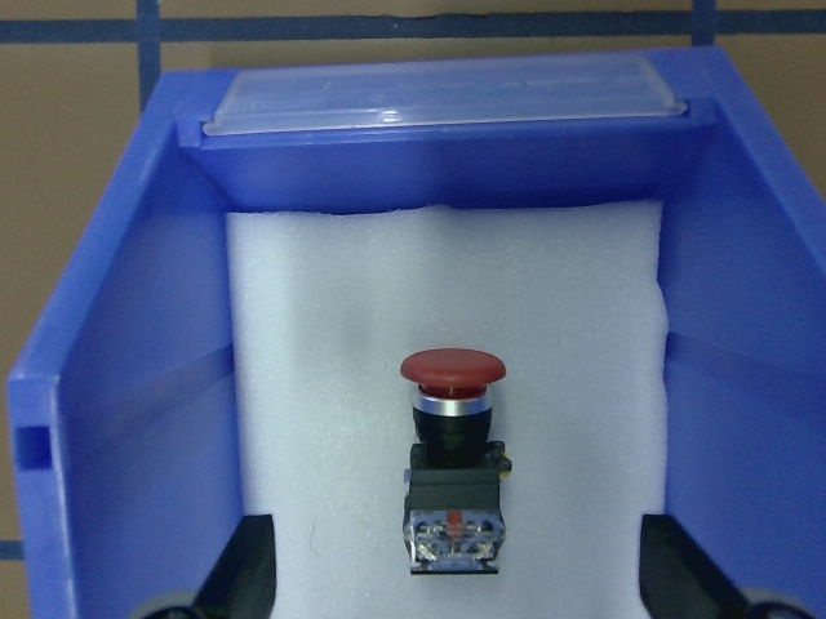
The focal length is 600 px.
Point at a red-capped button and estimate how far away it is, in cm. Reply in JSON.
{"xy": [445, 373], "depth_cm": 20.6}
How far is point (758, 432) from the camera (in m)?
0.17
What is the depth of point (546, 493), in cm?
24.3
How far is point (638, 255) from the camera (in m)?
0.23
